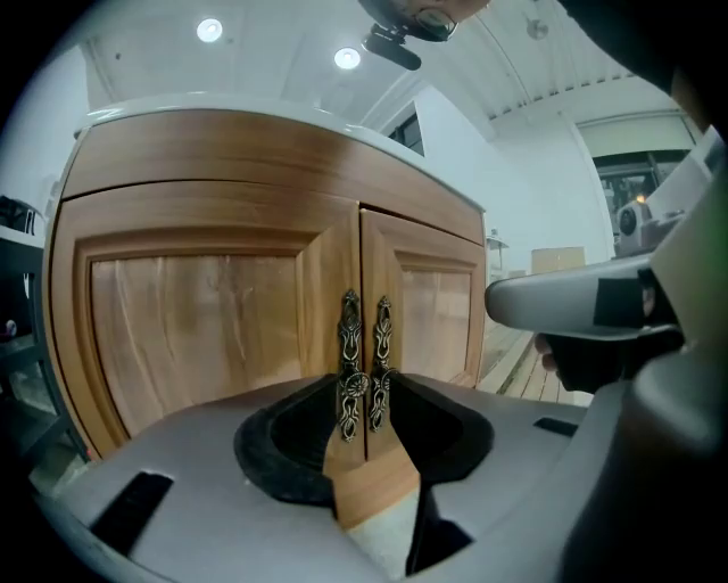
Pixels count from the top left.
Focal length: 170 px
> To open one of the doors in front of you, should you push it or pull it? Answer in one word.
Pull
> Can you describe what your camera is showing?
A gripper is close to a wooden cabinet with two closed doors and ornate metal handles, in a room with white walls and ceiling lights.
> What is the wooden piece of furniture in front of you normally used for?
Storing things
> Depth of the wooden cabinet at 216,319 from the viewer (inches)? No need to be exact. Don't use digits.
four inches
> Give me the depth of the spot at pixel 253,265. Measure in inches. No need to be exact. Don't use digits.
four inches
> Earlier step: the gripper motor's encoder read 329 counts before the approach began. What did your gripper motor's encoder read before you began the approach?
329 counts
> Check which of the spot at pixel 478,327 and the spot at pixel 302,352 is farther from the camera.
the spot at pixel 478,327
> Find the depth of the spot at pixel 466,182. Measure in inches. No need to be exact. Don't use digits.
eighty-one inches
